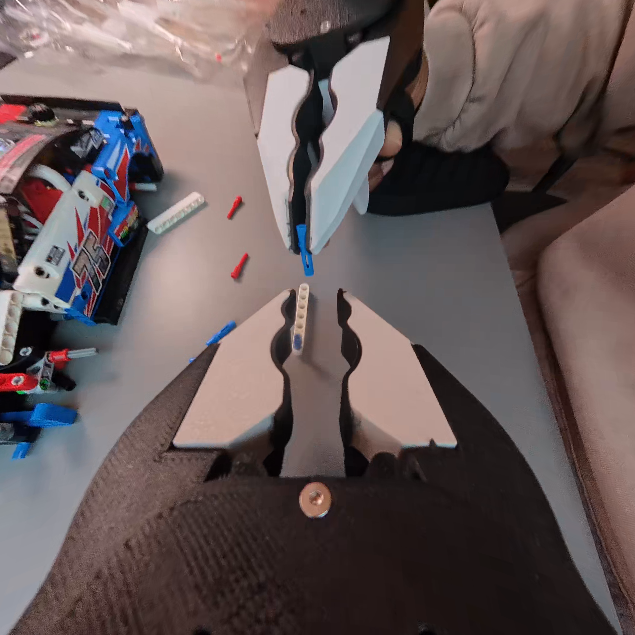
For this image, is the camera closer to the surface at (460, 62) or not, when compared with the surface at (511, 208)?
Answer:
Yes.
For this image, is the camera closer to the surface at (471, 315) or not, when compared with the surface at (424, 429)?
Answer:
No.
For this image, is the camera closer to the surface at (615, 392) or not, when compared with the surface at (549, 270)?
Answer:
Yes.
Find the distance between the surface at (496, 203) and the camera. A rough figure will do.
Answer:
Looks like 14 inches.
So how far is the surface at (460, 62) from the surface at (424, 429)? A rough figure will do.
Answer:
About 9 inches apart.
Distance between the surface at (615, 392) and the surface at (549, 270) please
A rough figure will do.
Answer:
~4 inches
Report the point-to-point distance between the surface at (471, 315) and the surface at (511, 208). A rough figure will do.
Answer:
Approximately 10 inches.
